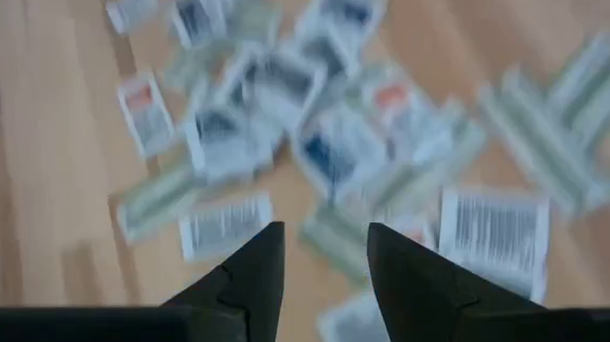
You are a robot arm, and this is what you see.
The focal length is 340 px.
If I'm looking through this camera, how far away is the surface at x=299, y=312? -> 20.0 cm
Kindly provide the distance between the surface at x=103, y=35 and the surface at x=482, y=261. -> 31.4 cm
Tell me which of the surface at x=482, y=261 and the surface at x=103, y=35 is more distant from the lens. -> The surface at x=103, y=35
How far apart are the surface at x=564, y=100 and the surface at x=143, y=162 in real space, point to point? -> 27.4 cm
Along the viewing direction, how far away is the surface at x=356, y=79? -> 22.9 cm
